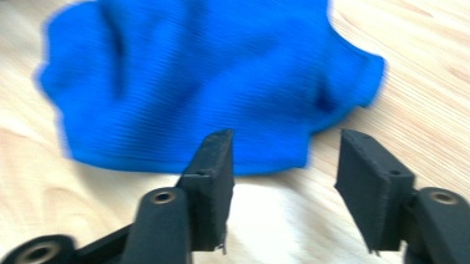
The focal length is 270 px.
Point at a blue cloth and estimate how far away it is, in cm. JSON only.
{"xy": [182, 61], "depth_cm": 15.9}
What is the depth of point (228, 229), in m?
0.128
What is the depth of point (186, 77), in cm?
15.8
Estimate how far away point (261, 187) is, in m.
0.140
